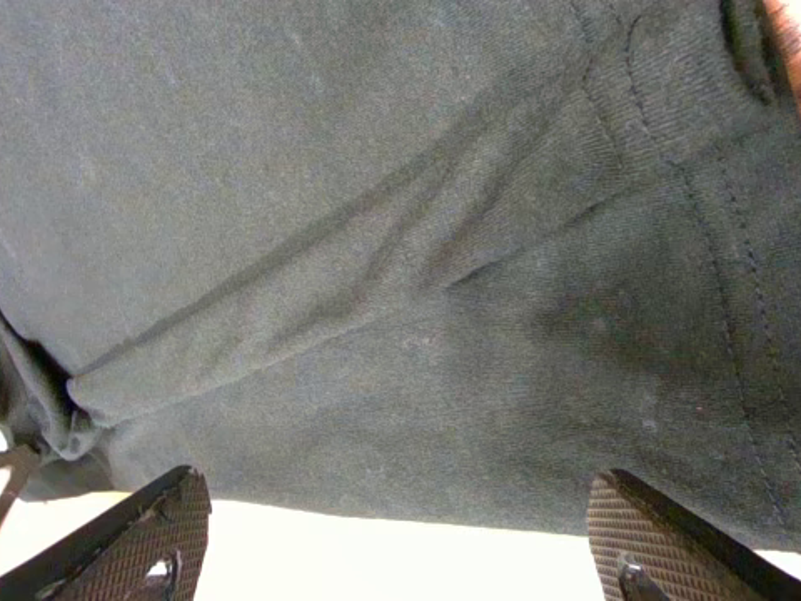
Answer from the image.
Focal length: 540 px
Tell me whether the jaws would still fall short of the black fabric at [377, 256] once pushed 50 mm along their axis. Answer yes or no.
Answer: yes
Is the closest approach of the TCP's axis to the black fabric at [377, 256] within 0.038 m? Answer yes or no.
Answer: yes
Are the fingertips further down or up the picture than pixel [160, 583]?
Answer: up
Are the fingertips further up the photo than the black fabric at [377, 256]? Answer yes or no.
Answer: no
